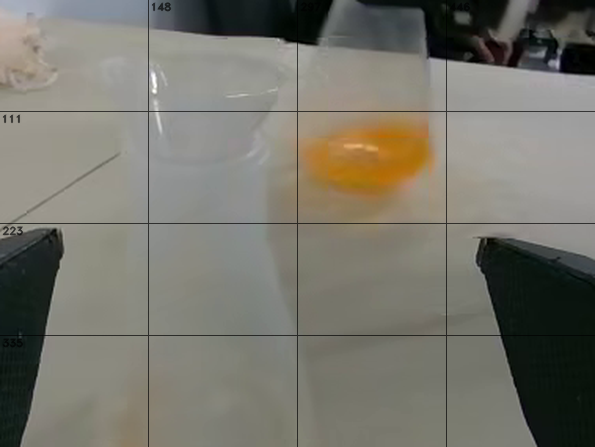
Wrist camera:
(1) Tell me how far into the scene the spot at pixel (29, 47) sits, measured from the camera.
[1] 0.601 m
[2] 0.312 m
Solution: 1
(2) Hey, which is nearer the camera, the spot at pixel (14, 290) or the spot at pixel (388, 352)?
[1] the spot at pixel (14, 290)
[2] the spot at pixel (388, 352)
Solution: 1
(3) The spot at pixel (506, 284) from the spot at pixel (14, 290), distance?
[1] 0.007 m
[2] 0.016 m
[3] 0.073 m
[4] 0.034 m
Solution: 3
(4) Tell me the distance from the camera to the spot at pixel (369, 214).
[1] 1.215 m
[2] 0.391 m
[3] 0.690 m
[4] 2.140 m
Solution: 2
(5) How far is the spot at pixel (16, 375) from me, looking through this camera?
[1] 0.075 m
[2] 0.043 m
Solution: 1
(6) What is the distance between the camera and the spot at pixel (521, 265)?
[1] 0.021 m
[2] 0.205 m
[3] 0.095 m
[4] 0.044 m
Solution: 3
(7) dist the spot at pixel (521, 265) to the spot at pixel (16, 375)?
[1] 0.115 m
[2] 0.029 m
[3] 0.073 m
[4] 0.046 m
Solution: 3
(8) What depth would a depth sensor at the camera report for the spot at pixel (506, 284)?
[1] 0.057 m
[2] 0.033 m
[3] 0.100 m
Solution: 3
